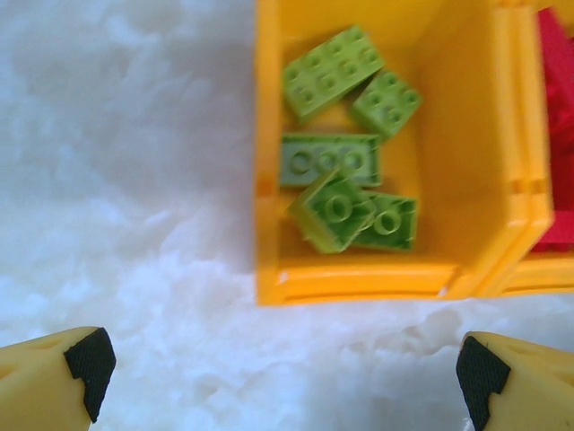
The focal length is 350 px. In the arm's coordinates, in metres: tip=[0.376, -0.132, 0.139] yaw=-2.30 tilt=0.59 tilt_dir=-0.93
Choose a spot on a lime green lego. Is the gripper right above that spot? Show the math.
Lime green lego: pixel (332, 69)
Where the gripper would land: (259, 305)
Gap right in the image ≈ 0.042 m
Gap up in the image ≈ 0.138 m
Image right, in the arm's axes = (cos(yaw), sin(yaw)) = (cos(-2.30), sin(-2.30)) = (-0.666, -0.746)
Image up, in the arm's axes = (-sin(yaw), cos(yaw)) = (0.746, -0.666)
Move = gap right × image right + gap up × image up = 0.042 × (-0.666, -0.746) + 0.138 × (0.746, -0.666) = (0.075, -0.123) m
Goal = tip + move = (0.376, -0.132) + (0.075, -0.123) = (0.451, -0.255) m
Distance to move = √(0.075² + (-0.123)²) = 0.144 m
Lined up (within 0.02 m)? 0.144 ≥ 0.02, so no
